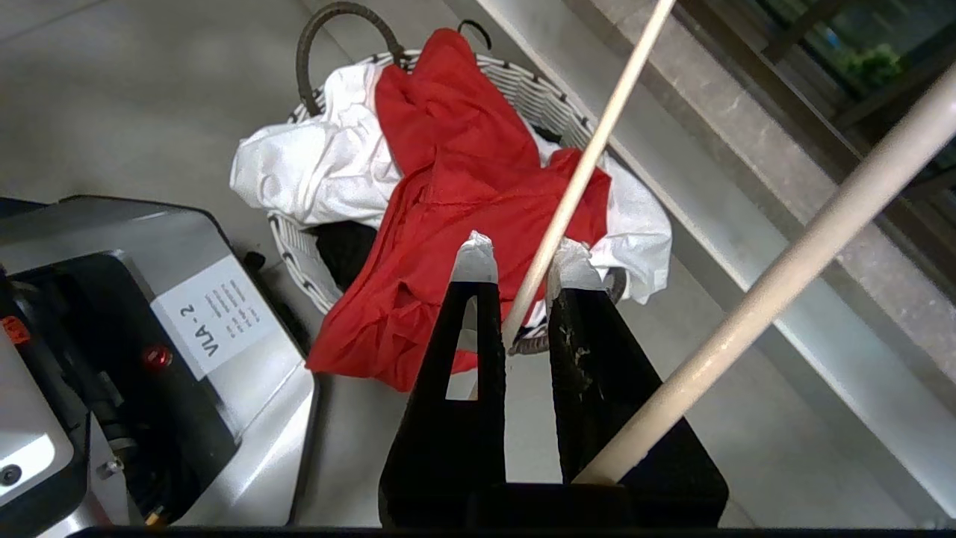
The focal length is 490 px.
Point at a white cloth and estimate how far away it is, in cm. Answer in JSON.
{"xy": [314, 167], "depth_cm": 48.1}
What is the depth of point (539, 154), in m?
0.518
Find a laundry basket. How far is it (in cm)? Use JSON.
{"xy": [539, 101], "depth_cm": 58.1}
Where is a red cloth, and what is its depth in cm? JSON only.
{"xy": [476, 185], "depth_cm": 43.8}
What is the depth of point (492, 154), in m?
0.482
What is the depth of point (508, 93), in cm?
58.8
